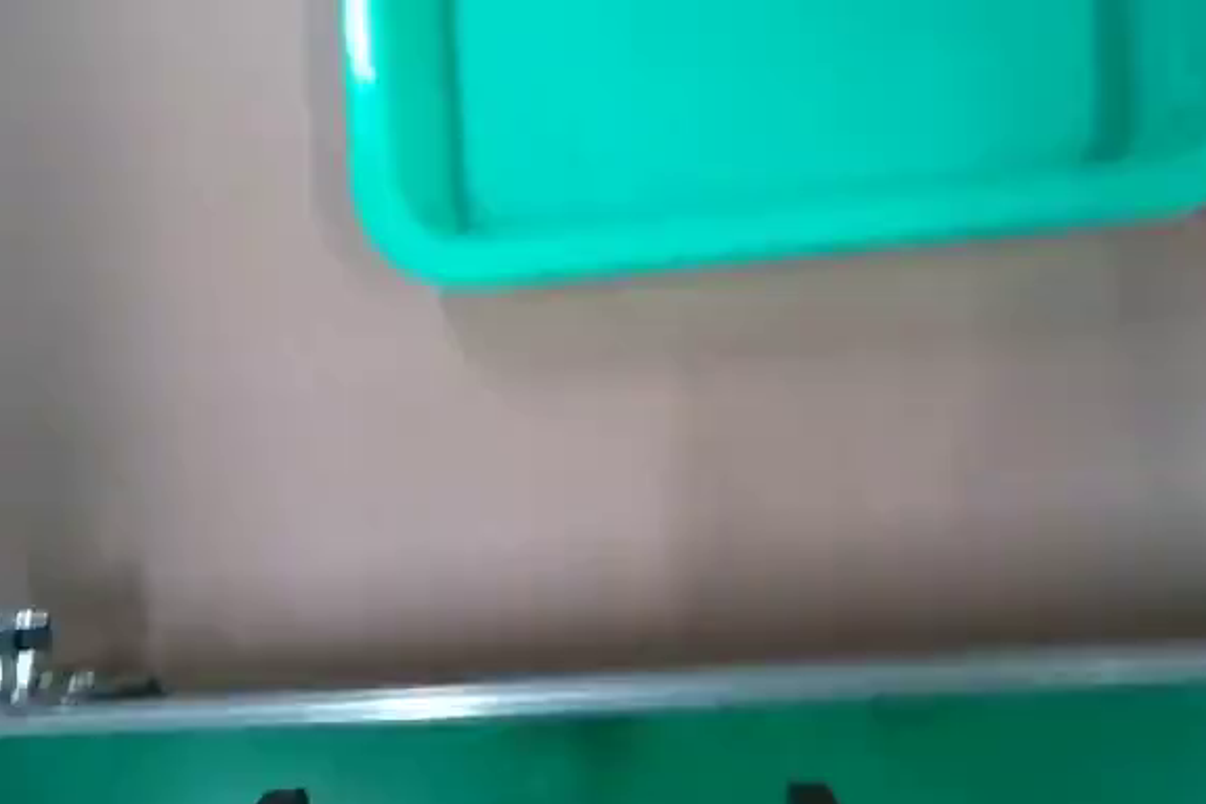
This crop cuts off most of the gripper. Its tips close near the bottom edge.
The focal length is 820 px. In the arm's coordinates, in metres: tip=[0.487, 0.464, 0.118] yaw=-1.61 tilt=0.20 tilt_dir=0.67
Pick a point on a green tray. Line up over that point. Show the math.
Green tray: pixel (540, 137)
Where the gripper would land: (589, 737)
Error right in the picture ~ -0.024 m
Error up in the picture ~ 0.183 m
Picture right, in the arm's axes = (cos(yaw), sin(yaw)) = (cos(-1.61), sin(-1.61)) = (-0.039, -0.999)
Picture up, in the arm's axes = (-sin(yaw), cos(yaw)) = (0.999, -0.039)
Move = error right * picture right + error up * picture up = -0.024 * (-0.039, -0.999) + 0.183 * (0.999, -0.039) = (0.184, 0.017) m
Target = tip + move = (0.487, 0.464) + (0.184, 0.017) = (0.671, 0.481) m
Distance to move = sqrt(0.184**2 + 0.017**2) = 0.185 m
Lined up already (within 0.02 m)? 0.185 >= 0.02, so no
